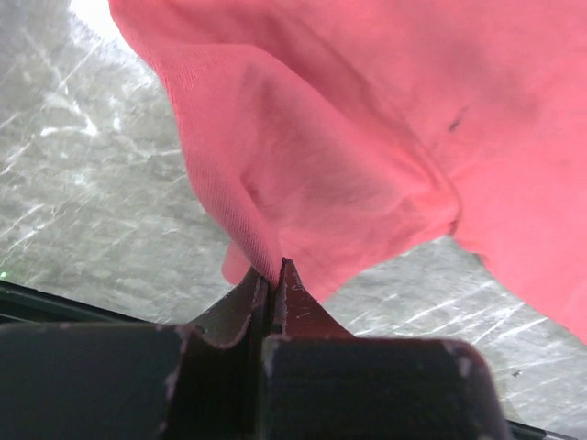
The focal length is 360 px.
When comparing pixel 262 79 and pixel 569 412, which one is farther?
pixel 569 412

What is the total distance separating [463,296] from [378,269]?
0.267 feet

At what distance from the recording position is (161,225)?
7.77 inches

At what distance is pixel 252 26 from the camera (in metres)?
0.14

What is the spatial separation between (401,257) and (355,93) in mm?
115

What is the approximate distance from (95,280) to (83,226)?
0.04 m

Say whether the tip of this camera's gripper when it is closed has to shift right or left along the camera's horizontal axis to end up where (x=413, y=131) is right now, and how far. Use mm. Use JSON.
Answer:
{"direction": "right", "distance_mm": 66}

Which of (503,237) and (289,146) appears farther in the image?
(503,237)

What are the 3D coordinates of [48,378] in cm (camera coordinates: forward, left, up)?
(3.1, 2.1, -1.3)

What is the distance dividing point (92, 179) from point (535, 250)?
0.28 metres

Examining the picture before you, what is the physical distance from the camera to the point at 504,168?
0.654 feet

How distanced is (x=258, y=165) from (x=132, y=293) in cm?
12.2

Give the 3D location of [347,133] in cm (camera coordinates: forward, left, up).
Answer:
(17.2, -2.6, 4.3)

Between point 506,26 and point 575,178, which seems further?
point 575,178

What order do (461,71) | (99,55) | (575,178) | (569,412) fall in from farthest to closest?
(569,412) > (575,178) > (461,71) > (99,55)

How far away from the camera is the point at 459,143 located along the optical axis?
18.6cm

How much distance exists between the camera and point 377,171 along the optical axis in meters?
0.18

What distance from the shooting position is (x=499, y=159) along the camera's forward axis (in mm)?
196

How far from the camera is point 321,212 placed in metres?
0.20

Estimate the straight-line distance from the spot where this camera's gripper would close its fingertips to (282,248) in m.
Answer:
0.06

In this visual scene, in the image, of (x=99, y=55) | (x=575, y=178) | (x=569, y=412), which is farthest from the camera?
(x=569, y=412)

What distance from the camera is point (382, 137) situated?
179 mm

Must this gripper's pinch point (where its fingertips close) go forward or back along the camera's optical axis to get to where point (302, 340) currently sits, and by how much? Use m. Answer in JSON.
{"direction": "back", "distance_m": 0.116}

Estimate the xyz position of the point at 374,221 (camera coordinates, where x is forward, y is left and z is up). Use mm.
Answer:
(205, -47, 1)

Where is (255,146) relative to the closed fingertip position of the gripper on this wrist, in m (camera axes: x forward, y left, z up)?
(0.022, 0.012, 0.054)

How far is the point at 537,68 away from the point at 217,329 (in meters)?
0.19

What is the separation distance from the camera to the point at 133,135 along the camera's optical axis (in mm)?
165
